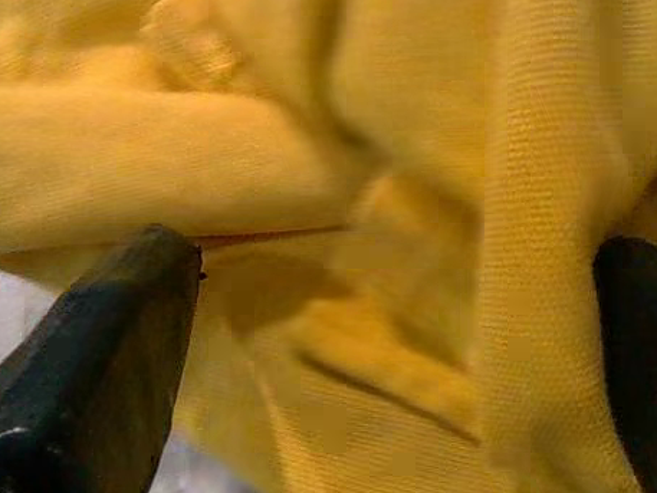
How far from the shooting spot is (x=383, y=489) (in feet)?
0.378

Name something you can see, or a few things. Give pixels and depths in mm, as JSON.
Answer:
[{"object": "yellow shirt", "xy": [361, 86], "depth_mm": 84}]

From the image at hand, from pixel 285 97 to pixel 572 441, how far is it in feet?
0.222

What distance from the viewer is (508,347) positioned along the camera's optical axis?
7.7 cm

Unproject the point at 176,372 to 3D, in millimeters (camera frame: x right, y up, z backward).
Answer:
(-23, -20, -91)

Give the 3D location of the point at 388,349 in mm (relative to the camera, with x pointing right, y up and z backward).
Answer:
(11, -20, -111)

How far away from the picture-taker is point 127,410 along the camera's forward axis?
0.070 m

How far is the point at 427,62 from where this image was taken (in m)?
0.080

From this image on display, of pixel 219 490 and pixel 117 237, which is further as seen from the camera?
pixel 219 490

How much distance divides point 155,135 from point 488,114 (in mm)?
55

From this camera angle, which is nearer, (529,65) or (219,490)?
(529,65)

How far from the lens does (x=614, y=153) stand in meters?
0.076

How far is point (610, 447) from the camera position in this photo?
8.0cm

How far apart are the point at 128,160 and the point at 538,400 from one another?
0.075m

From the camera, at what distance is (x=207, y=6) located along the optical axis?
103 millimetres

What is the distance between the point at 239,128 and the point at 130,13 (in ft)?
0.116

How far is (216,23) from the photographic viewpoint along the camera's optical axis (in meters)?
0.102

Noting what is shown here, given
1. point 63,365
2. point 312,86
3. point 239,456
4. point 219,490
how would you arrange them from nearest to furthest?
point 63,365 → point 312,86 → point 239,456 → point 219,490
